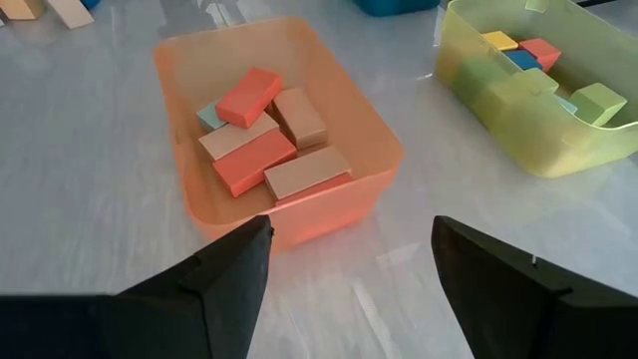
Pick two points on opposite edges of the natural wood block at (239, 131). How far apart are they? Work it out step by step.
True size ≈ 5.7 cm
Opposite edges: (206, 150), (269, 116)
Size in the image = sqrt((269 - 206)^2 + (150 - 116)^2) = 72 px
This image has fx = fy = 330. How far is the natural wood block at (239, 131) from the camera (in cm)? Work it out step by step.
Depth = focal length * true size / size in the image = 330 * 5.7 / 72 = 26.1 cm
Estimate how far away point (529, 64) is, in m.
0.315
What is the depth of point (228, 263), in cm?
7.1
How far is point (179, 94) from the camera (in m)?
0.269
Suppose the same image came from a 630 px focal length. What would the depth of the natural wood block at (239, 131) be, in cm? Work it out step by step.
Depth = focal length * true size / size in the image = 630 * 5.7 / 72 = 49.9 cm
